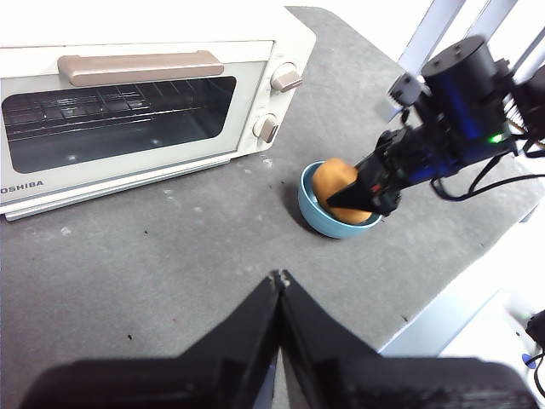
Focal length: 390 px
[INFO] lateral correction for the blue bowl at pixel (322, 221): Right.
[INFO] gripper advance to level with the blue bowl: 34.7 cm.
